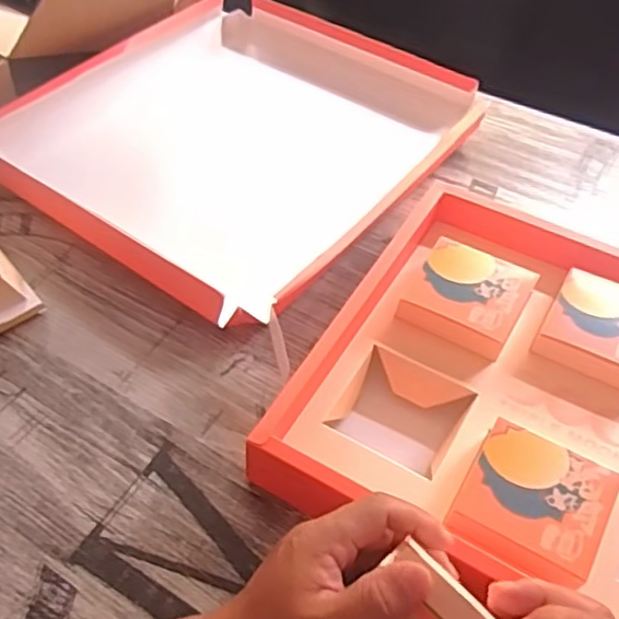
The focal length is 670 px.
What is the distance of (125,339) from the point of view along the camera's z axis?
567 mm

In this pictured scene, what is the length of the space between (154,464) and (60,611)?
12.3cm

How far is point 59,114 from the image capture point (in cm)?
73.8

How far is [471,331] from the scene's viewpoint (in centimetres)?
54.0

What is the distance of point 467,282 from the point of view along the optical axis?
0.565 m

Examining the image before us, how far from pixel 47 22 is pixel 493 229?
501 millimetres

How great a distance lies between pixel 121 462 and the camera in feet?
1.611

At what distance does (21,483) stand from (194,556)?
5.62 inches

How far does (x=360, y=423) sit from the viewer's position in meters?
0.527

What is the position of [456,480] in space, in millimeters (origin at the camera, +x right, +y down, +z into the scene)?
(100, 121, 470)

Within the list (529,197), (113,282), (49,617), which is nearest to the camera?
(49,617)

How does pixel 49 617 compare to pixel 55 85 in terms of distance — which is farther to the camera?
pixel 55 85

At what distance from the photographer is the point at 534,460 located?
0.458 meters

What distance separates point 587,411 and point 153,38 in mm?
640

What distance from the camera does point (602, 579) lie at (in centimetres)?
44.5

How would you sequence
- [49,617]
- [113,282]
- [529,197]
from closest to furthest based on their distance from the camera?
[49,617]
[113,282]
[529,197]

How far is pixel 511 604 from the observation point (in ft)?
1.126

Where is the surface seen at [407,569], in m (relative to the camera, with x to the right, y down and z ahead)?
(0.046, 0.128, 0.323)

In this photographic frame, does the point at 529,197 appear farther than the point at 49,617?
Yes

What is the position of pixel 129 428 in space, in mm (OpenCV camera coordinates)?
(-143, 96, 510)

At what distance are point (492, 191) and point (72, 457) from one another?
49.4 centimetres

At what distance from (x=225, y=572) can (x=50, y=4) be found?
592mm
